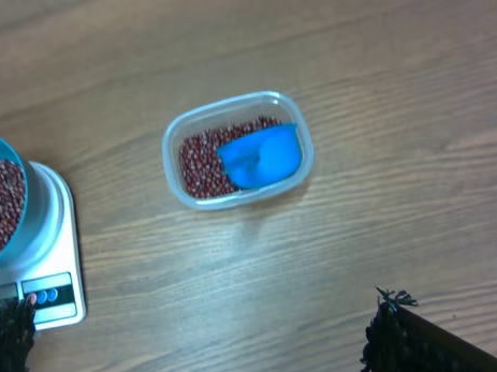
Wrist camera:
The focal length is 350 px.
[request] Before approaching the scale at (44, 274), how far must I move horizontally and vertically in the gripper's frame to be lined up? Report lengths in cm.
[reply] 20.2 left, then 20.3 down
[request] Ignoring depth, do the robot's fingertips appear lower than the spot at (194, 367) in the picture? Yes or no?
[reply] no
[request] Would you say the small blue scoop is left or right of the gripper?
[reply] right
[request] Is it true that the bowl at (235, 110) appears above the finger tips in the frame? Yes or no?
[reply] yes
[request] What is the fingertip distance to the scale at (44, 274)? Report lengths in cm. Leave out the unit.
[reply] 39.8
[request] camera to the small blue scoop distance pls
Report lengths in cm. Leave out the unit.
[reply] 34.3
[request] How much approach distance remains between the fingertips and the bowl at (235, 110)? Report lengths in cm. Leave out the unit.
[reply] 33.7
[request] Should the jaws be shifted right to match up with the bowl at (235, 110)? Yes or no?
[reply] yes
